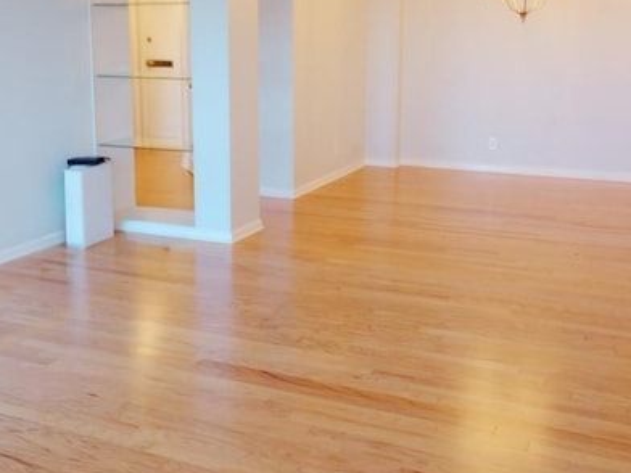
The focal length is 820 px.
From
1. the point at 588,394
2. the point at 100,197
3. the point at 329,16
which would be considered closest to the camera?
the point at 588,394

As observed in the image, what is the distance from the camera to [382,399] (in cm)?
322

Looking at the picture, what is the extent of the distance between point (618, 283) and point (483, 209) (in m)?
1.91

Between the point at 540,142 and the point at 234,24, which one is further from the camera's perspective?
the point at 540,142

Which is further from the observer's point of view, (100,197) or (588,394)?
(100,197)

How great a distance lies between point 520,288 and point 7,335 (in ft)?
8.81

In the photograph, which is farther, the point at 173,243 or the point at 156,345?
the point at 173,243

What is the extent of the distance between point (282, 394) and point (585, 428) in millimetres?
1107

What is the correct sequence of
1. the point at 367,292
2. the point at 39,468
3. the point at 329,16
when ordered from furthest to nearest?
the point at 329,16
the point at 367,292
the point at 39,468

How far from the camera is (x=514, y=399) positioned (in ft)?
10.6

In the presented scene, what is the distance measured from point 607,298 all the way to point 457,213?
2068 millimetres

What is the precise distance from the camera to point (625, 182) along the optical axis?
25.0 feet

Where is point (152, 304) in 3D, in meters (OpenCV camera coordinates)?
(-0.85, 0.35, 4.25)

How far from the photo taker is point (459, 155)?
27.1 ft

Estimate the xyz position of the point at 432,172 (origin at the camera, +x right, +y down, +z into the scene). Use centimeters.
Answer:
(113, -62, 804)

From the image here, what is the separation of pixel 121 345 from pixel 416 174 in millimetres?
4739

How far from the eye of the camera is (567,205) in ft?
21.9

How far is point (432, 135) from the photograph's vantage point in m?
8.29

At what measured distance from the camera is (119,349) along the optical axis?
3.66 metres

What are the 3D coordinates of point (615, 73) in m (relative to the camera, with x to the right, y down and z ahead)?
(2.69, -1.47, 7.49)

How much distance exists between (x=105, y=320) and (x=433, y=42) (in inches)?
202

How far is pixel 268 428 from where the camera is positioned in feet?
9.78

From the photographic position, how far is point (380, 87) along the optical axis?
26.8 ft
